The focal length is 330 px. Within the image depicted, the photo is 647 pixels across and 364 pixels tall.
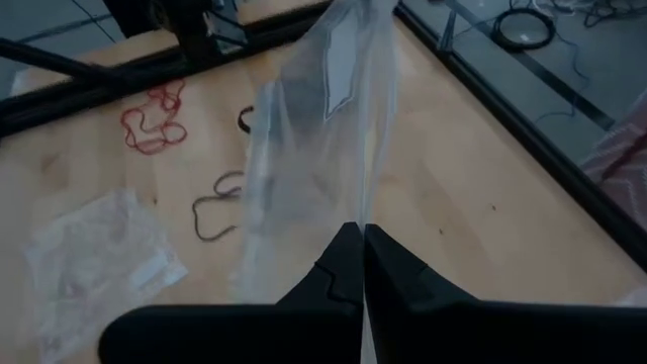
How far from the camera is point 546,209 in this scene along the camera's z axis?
37.9cm

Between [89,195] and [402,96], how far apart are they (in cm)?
47.6

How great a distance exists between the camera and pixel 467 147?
1.440 ft

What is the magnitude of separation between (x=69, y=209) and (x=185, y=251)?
19.5 cm

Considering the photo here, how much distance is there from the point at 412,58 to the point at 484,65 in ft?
4.13

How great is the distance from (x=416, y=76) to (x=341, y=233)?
48.8 cm

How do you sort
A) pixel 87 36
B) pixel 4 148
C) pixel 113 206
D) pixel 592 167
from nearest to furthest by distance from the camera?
pixel 113 206 < pixel 4 148 < pixel 592 167 < pixel 87 36

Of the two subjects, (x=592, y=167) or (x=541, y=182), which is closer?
(x=541, y=182)

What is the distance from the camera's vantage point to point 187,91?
0.56 meters

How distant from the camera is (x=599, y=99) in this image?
138.7cm

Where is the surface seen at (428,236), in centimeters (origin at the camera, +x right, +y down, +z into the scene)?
(11.7, 6.0, 37.5)

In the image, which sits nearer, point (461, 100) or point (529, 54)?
point (461, 100)

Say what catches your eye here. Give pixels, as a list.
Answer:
- clear plastic bag (314, 131)

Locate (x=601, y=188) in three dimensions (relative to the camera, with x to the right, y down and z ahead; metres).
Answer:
(0.314, 0.006, 0.370)

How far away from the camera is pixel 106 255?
400mm

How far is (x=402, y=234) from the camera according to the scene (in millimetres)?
380

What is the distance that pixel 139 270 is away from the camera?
1.262 ft

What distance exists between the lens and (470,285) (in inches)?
13.40
